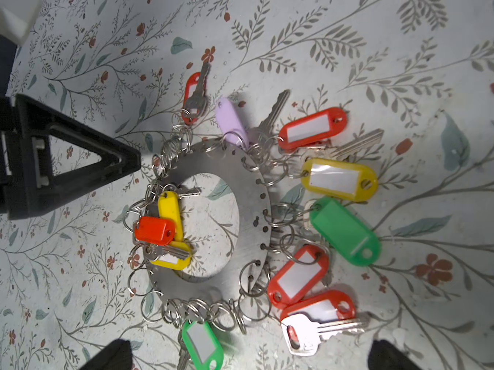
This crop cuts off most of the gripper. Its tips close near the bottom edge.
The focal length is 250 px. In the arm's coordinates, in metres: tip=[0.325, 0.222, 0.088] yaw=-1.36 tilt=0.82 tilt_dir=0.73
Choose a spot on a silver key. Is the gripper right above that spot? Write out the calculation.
Silver key: at (313, 333)
Spot straight below the gripper: (301, 320)
Error right in the image ≈ 0.007 m
Error up in the image ≈ -0.008 m
Image right, in the arm's axes = (cos(yaw), sin(yaw)) = (cos(-1.36), sin(-1.36)) = (0.209, -0.978)
Image up, in the arm's axes = (-sin(yaw), cos(yaw)) = (0.978, 0.209)
Move = error right · image right + error up · image up = 0.007 · (0.209, -0.978) + (-0.008) · (0.978, 0.209) = (-0.006, -0.009) m
Target = tip + move = (0.325, 0.222) + (-0.006, -0.009) = (0.319, 0.213) m
Length of the move = √((-0.006)² + (-0.009)²) = 0.011 m
Lined up (within 0.02 m)? 0.011 < 0.02, so yes
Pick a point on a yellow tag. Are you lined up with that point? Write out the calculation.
Yellow tag: at (347, 181)
Spot straight below the gripper: (301, 320)
Error right in the image ≈ 0.036 m
Error up in the image ≈ 0.081 m
Image right, in the arm's axes = (cos(yaw), sin(yaw)) = (cos(-1.36), sin(-1.36)) = (0.209, -0.978)
Image up, in the arm's axes = (-sin(yaw), cos(yaw)) = (0.978, 0.209)
Move = error right · image right + error up · image up = 0.036 · (0.209, -0.978) + 0.081 · (0.978, 0.209) = (0.087, -0.018) m
Target = tip + move = (0.325, 0.222) + (0.087, -0.018) = (0.412, 0.204) m
Length of the move = √(0.087² + (-0.018)²) = 0.089 m
Lined up (within 0.02 m)? 0.089 ≥ 0.02, so no
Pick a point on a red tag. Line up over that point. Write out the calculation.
Red tag: at (296, 278)
Spot straight below the gripper: (301, 320)
Error right in the image ≈ -0.002 m
Error up in the image ≈ 0.024 m
Image right, in the arm's axes = (cos(yaw), sin(yaw)) = (cos(-1.36), sin(-1.36)) = (0.209, -0.978)
Image up, in the arm's axes = (-sin(yaw), cos(yaw)) = (0.978, 0.209)
Move = error right · image right + error up · image up = -0.002 · (0.209, -0.978) + 0.024 · (0.978, 0.209) = (0.023, 0.007) m
Target = tip + move = (0.325, 0.222) + (0.023, 0.007) = (0.348, 0.229) m
Length of the move = √(0.023² + 0.007²) = 0.024 m
Lined up before the move (within 0.02 m)? 0.024 ≥ 0.02, so no
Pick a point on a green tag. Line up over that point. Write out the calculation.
Green tag: at (340, 226)
Spot straight below the gripper: (301, 320)
Error right in the image ≈ 0.029 m
Error up in the image ≈ 0.054 m
Image right, in the arm's axes = (cos(yaw), sin(yaw)) = (cos(-1.36), sin(-1.36)) = (0.209, -0.978)
Image up, in the arm's axes = (-sin(yaw), cos(yaw)) = (0.978, 0.209)
Move = error right · image right + error up · image up = 0.029 · (0.209, -0.978) + 0.054 · (0.978, 0.209) = (0.059, -0.017) m
Target = tip + move = (0.325, 0.222) + (0.059, -0.017) = (0.384, 0.205) m
Length of the move = √(0.059² + (-0.017)²) = 0.061 m
Lined up before the move (within 0.02 m)? 0.061 ≥ 0.02, so no
